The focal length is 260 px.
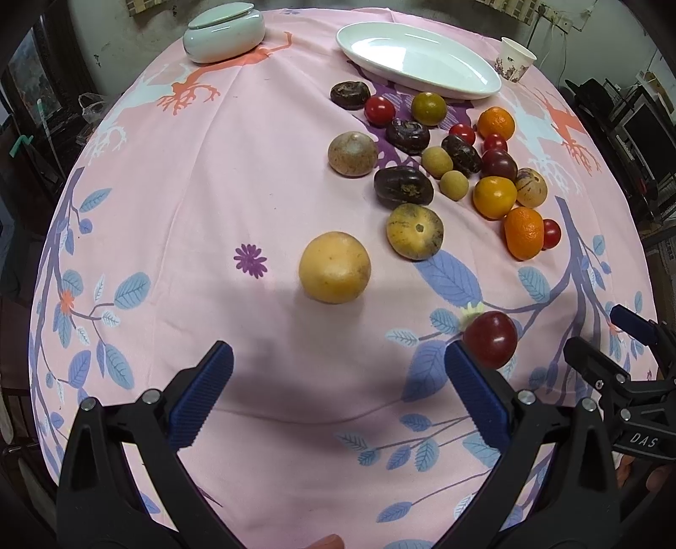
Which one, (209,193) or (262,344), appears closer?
(262,344)

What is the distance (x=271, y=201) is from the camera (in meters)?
0.198

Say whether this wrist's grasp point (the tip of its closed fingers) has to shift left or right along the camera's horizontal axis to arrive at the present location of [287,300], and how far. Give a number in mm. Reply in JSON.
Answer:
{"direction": "left", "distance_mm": 34}

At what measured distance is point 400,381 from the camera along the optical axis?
0.158 m

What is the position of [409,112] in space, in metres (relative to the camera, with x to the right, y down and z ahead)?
(0.081, -0.178, 0.249)

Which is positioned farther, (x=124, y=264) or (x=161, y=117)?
(x=161, y=117)

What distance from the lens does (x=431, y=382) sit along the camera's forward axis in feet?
0.518

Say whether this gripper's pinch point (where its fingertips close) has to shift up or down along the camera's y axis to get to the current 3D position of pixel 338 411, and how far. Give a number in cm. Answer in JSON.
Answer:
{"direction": "down", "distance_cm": 5.7}

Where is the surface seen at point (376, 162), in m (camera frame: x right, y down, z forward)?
(0.032, -0.089, 0.204)

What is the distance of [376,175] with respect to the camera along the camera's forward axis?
18.3 centimetres

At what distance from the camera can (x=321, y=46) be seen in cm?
28.7

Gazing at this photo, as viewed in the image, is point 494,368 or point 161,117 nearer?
point 494,368

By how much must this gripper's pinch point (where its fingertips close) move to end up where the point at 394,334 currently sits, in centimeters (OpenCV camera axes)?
(3.8, 0.9, 3.9)

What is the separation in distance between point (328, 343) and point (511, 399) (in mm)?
120

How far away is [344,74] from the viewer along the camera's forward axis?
0.267 meters

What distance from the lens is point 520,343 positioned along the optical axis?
17.0 cm

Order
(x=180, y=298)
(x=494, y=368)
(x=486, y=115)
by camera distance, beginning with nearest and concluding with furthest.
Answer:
(x=494, y=368) → (x=180, y=298) → (x=486, y=115)

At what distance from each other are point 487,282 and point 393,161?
5.25 inches

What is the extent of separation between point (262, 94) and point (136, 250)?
0.705ft

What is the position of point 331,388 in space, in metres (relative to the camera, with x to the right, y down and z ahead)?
(-0.004, 0.077, 0.155)

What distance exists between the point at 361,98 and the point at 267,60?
175 millimetres

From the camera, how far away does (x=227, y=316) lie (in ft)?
0.543

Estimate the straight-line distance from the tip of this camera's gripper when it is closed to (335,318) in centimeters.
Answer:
4.0

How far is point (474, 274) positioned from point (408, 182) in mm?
91

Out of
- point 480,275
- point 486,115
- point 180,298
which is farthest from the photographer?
point 486,115

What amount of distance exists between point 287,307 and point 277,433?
0.285ft

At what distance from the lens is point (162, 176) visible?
0.197 meters
